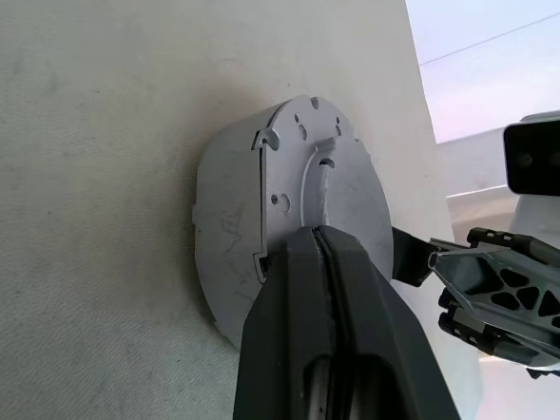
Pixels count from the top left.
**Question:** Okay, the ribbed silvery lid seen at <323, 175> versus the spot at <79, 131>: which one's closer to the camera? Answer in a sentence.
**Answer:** The spot at <79, 131> is in front.

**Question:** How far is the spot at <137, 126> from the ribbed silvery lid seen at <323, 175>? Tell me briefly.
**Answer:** 5.8 cm

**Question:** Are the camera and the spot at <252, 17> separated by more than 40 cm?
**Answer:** nope

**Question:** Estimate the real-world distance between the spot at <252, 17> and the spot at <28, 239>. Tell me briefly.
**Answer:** Straight line: 13.8 cm.

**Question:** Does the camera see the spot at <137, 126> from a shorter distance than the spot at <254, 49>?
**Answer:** yep

